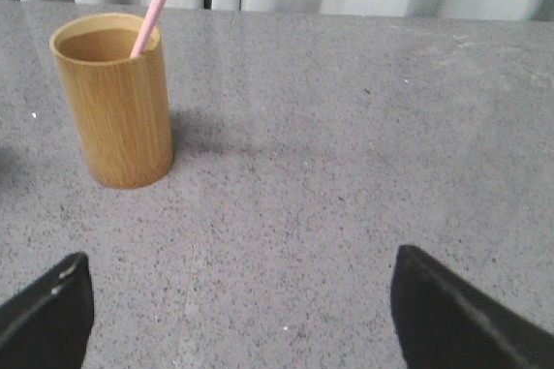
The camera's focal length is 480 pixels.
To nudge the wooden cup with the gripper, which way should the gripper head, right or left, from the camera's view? left
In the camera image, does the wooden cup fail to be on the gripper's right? yes
